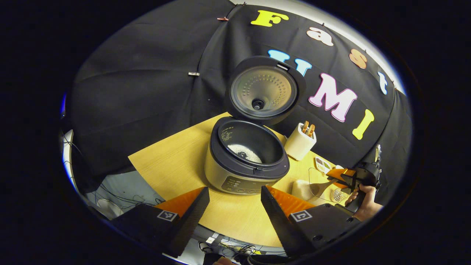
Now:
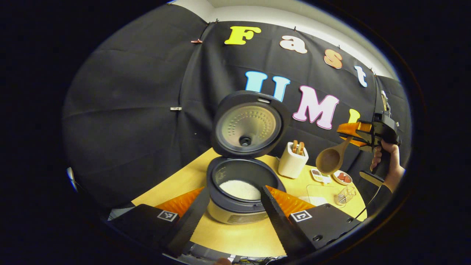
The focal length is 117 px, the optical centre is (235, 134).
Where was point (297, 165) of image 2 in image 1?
[303, 146]
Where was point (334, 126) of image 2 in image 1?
[347, 120]
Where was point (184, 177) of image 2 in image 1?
[188, 137]
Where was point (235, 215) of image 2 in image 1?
[232, 177]
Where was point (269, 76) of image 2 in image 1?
[292, 57]
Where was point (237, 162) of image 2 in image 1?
[246, 125]
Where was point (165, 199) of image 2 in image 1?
[163, 155]
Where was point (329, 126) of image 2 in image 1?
[342, 119]
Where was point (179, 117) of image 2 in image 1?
[195, 82]
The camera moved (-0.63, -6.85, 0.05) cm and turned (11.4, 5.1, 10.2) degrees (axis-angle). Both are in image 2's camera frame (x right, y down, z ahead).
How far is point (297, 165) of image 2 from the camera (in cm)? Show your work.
In image 1: (303, 146)
Lens distortion: too large to triangulate
Estimated depth ≈ 54.2 cm
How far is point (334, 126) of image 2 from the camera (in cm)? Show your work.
In image 1: (347, 120)
Lens distortion: too large to triangulate
Estimated depth ≈ 68.7 cm
